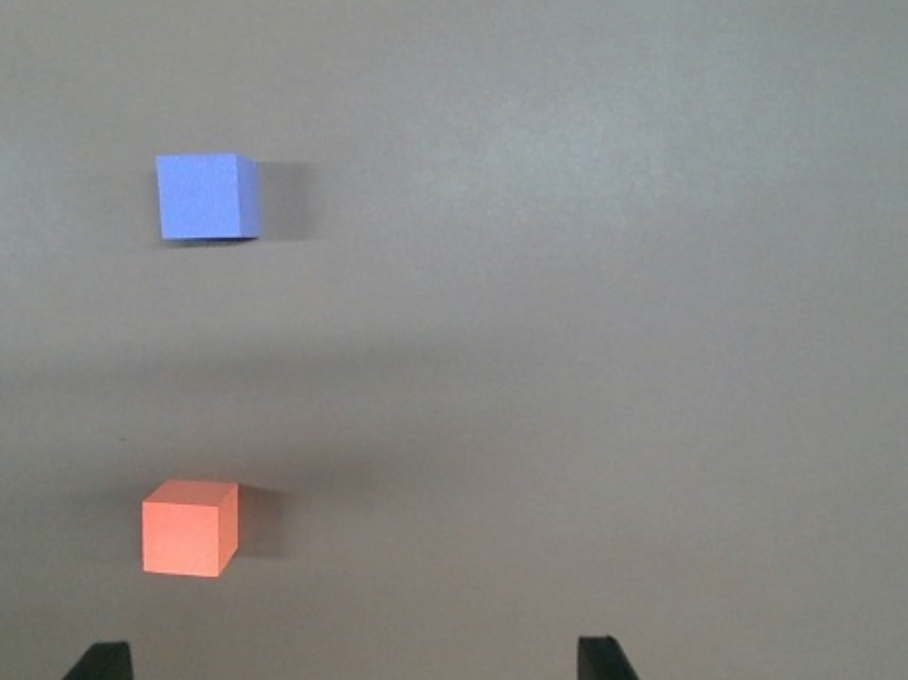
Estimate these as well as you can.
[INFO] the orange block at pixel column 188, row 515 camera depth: 597 mm
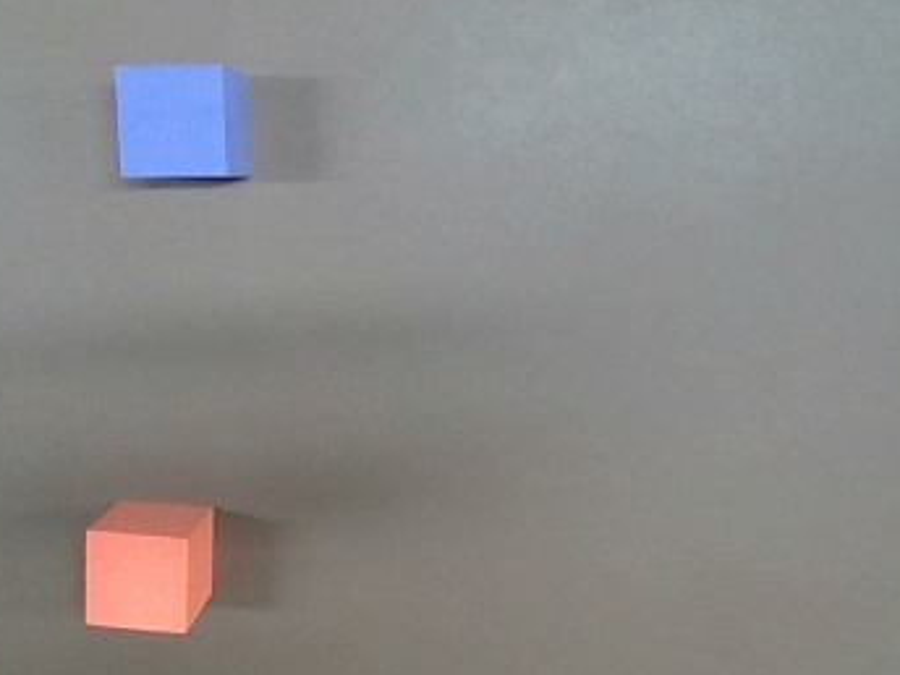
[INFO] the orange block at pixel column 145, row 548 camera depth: 595 mm
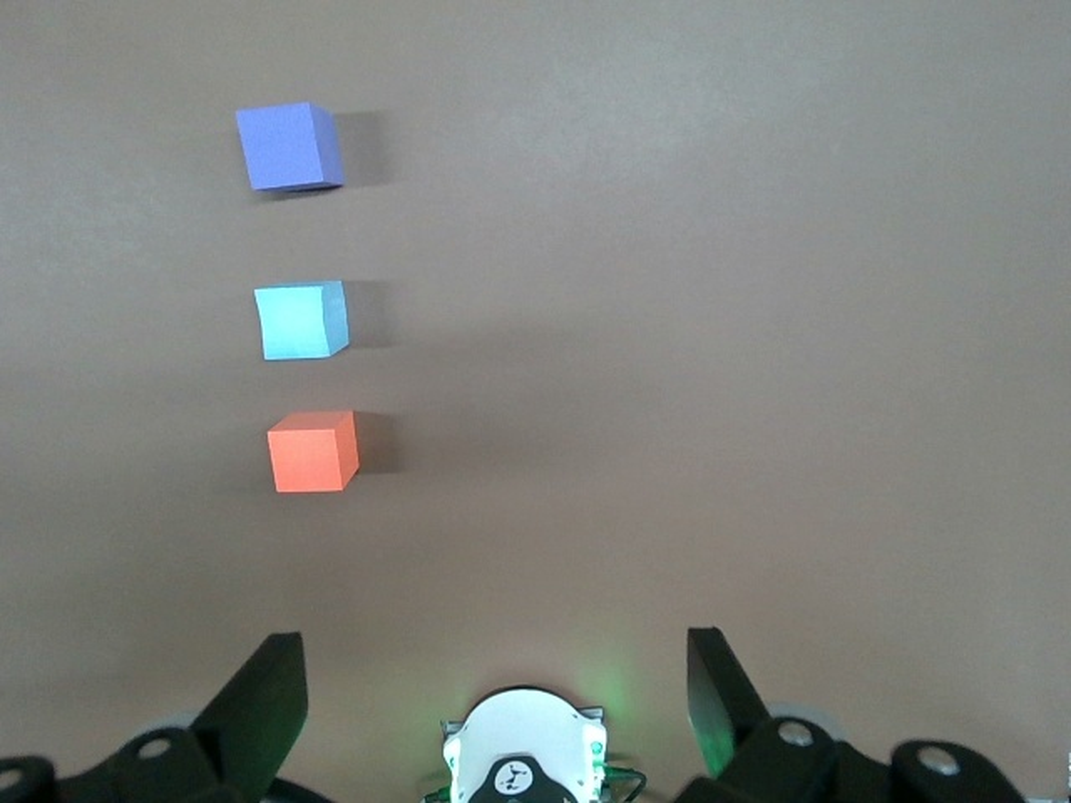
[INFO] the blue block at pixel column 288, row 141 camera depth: 510 mm
